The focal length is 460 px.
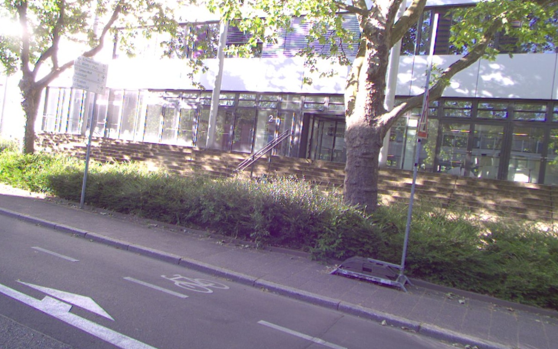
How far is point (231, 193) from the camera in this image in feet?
32.3

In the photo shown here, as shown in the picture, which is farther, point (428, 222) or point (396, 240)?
point (428, 222)

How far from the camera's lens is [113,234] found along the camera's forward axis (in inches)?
334

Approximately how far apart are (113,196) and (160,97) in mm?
17878

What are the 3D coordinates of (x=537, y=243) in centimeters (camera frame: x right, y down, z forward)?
(428, 111, 835)

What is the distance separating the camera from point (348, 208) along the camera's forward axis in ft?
28.5

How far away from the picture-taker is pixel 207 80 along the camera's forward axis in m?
25.0

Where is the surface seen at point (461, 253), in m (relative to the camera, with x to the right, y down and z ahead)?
(2.89, 1.21, 7.84)

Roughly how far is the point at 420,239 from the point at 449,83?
2959 mm

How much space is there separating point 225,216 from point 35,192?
6164 mm

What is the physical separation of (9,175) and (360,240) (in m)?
10.1

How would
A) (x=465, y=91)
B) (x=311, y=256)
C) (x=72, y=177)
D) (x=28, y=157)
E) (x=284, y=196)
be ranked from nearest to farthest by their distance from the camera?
1. (x=311, y=256)
2. (x=284, y=196)
3. (x=72, y=177)
4. (x=28, y=157)
5. (x=465, y=91)

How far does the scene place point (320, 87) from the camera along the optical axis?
22327 millimetres

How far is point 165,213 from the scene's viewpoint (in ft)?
33.4

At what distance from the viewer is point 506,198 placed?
1446cm

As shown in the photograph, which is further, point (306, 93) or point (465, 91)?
point (306, 93)

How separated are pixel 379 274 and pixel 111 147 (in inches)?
667

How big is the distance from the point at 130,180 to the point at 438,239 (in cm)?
744

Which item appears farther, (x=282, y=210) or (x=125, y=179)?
(x=125, y=179)

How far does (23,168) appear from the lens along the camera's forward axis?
12385mm

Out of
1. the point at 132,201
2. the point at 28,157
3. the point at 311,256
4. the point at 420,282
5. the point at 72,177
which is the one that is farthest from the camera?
the point at 28,157

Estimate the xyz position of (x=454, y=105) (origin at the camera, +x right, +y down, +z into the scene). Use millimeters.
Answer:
(8748, -3338, 24515)

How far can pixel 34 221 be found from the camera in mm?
8862
